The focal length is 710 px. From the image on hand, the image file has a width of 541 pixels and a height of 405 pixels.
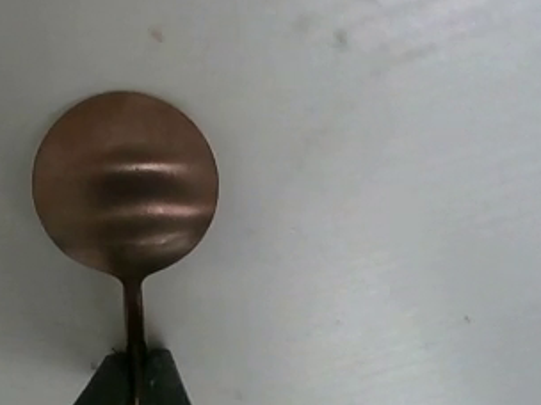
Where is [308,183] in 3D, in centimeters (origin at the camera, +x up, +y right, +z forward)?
(0.3, 0.6, 12.4)

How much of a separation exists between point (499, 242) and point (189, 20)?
0.245 ft

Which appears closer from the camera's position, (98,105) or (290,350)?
(98,105)

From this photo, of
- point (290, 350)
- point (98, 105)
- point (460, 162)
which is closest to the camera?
point (98, 105)

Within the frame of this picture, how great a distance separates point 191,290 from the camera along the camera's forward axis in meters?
0.13

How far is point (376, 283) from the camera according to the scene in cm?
14.1

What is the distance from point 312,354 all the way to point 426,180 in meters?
0.05

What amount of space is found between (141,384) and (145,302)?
0.63 inches

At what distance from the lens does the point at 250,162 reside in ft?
0.39

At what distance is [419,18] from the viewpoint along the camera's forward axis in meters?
0.11

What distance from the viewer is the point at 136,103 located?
10.7 cm

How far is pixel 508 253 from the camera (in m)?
0.14

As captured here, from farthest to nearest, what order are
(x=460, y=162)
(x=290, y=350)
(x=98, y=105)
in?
(x=290, y=350) > (x=460, y=162) > (x=98, y=105)

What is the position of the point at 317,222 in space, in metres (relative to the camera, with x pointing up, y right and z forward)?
(-0.004, 0.008, 0.129)

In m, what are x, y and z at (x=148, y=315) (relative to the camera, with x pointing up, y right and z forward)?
(-0.022, -0.024, 0.135)

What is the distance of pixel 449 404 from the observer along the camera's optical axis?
17.0 cm

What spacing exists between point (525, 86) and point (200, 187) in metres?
0.05

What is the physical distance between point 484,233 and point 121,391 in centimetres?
7.4

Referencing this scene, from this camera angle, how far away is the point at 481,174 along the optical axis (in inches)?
5.11

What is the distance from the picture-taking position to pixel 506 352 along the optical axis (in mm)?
162

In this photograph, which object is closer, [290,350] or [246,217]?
[246,217]
